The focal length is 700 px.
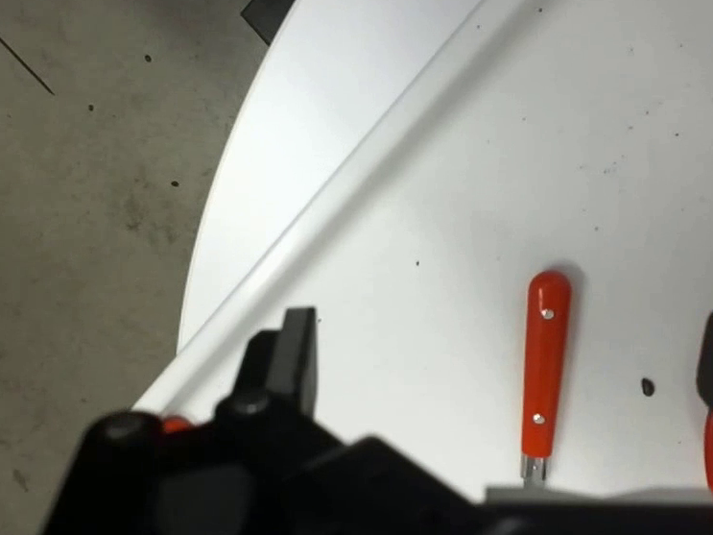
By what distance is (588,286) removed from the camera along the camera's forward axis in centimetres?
29.9

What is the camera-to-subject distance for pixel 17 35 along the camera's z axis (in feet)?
4.094

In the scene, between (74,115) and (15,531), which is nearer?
(74,115)

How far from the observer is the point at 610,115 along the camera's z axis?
0.901ft

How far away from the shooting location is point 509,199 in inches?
11.69

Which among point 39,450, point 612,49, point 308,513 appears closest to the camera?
point 308,513

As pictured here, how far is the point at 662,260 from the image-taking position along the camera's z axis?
0.286 metres

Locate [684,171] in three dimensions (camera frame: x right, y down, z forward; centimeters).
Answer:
(12.9, -3.8, 27.3)

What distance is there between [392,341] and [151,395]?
0.422ft

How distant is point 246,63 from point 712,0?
38.54 inches

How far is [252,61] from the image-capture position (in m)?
1.143

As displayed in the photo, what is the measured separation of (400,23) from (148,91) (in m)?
1.015

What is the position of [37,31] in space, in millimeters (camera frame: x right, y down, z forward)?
(-555, -413, 1235)

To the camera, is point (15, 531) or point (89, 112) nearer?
point (89, 112)

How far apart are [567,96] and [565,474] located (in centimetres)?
17.5

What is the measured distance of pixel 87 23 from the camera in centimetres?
120.6

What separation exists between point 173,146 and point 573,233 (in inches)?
41.10

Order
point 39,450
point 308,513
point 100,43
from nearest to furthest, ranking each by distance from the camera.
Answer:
point 308,513
point 100,43
point 39,450

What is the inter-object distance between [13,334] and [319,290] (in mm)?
1309

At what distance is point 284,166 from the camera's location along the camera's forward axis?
329 millimetres

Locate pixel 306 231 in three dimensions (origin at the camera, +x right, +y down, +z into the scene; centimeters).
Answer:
(-2.2, -1.6, 30.8)

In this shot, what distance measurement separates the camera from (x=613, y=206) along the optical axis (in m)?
0.285

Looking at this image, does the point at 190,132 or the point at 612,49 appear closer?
the point at 612,49
